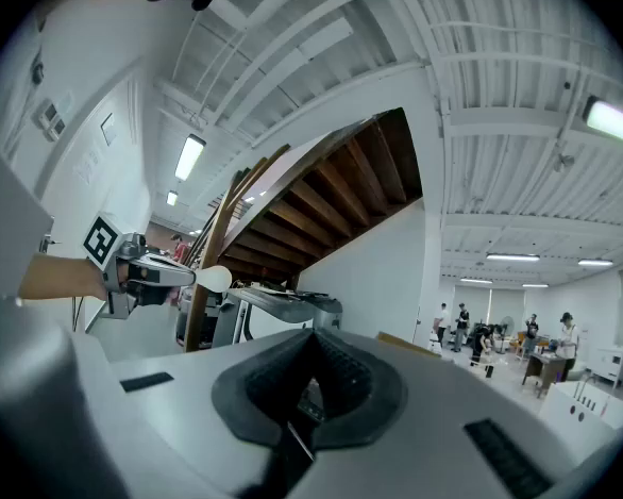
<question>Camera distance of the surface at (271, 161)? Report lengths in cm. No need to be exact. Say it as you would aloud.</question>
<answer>one hundred forty-one centimetres</answer>
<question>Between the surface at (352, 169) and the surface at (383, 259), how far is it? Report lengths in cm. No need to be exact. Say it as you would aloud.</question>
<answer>one hundred twelve centimetres</answer>
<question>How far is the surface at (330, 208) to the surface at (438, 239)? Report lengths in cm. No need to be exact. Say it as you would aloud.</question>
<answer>one hundred ninety-one centimetres</answer>
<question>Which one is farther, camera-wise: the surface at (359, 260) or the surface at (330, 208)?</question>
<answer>the surface at (359, 260)</answer>
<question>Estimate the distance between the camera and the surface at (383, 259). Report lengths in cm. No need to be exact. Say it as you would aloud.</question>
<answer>one hundred eighty-six centimetres</answer>
